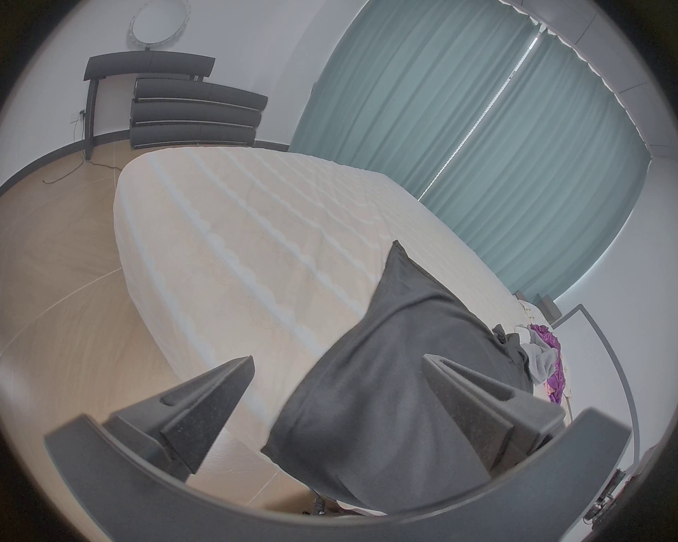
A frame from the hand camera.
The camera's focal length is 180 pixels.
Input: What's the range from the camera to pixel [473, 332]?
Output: 328 millimetres
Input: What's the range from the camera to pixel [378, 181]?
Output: 885 millimetres
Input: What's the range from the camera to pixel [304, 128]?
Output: 1782 millimetres
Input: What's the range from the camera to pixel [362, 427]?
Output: 126 millimetres
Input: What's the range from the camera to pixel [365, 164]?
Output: 1645 millimetres
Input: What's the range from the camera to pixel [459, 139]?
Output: 1124 millimetres
